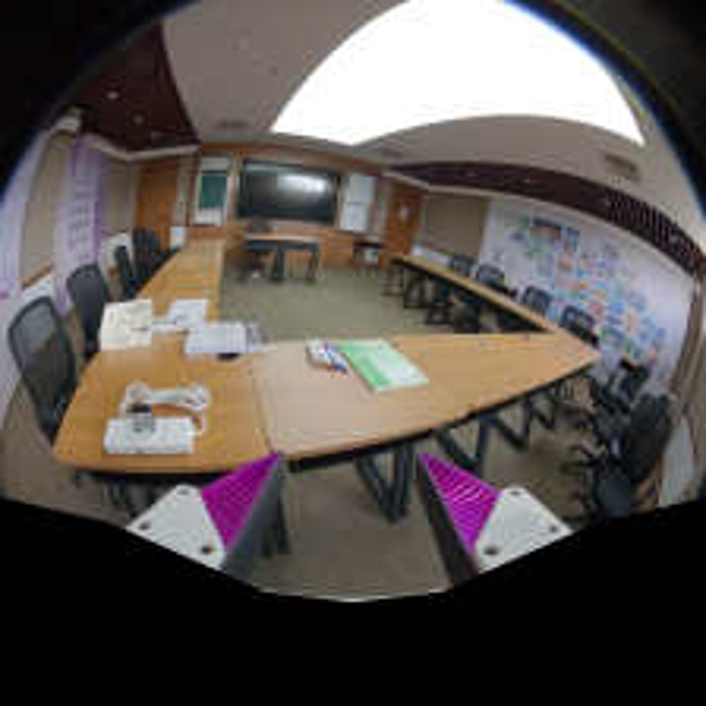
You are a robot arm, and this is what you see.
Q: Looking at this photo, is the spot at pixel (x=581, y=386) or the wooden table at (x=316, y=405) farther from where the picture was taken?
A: My answer is the spot at pixel (x=581, y=386).
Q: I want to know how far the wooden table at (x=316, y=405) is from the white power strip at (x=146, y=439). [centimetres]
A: Just about 42.7 centimetres.
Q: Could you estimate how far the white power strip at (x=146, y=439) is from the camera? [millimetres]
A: Maybe 416 millimetres.
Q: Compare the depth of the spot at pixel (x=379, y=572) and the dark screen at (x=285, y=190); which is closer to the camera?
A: The spot at pixel (x=379, y=572) is the nearer one.
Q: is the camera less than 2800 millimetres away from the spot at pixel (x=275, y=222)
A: No
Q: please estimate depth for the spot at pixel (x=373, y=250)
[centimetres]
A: 655.1 centimetres.
